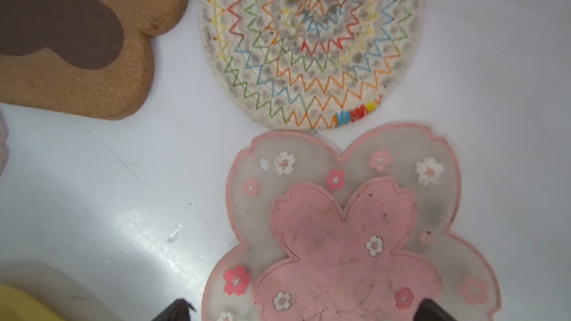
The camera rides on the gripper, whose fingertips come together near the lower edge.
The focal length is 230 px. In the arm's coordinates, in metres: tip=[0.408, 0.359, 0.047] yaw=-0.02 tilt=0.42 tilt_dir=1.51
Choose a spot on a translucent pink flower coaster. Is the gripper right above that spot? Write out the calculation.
Translucent pink flower coaster: pixel (349, 247)
Going straight down, the gripper lands at: (296, 279)
Offset right in the picture ≈ 0.028 m
Offset up in the picture ≈ 0.016 m
Picture right, in the arm's axes = (cos(yaw), sin(yaw)) = (cos(-0.02), sin(-0.02)) = (1.000, -0.020)
Picture up, in the arm's axes = (-sin(yaw), cos(yaw)) = (0.020, 1.000)
Move = offset right × picture right + offset up × picture up = 0.028 × (1.000, -0.020) + 0.016 × (0.020, 1.000) = (0.028, 0.015) m
Target = tip + move = (0.408, 0.359) + (0.028, 0.015) = (0.436, 0.374) m
Distance to move = √(0.028² + 0.015²) = 0.032 m
Lined up (within 0.02 m)? 0.032 ≥ 0.02, so no
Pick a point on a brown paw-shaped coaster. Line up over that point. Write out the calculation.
Brown paw-shaped coaster: pixel (67, 54)
Going straight down, the gripper lands at: (296, 279)
Offset right in the picture ≈ -0.109 m
Offset up in the picture ≈ 0.106 m
Picture right, in the arm's axes = (cos(yaw), sin(yaw)) = (cos(-0.02), sin(-0.02)) = (1.000, -0.020)
Picture up, in the arm's axes = (-sin(yaw), cos(yaw)) = (0.020, 1.000)
Move = offset right × picture right + offset up × picture up = -0.109 × (1.000, -0.020) + 0.106 × (0.020, 1.000) = (-0.107, 0.108) m
Target = tip + move = (0.408, 0.359) + (-0.107, 0.108) = (0.301, 0.467) m
Distance to move = √((-0.107)² + 0.108²) = 0.152 m
Lined up before the move (within 0.02 m)? 0.152 ≥ 0.02, so no
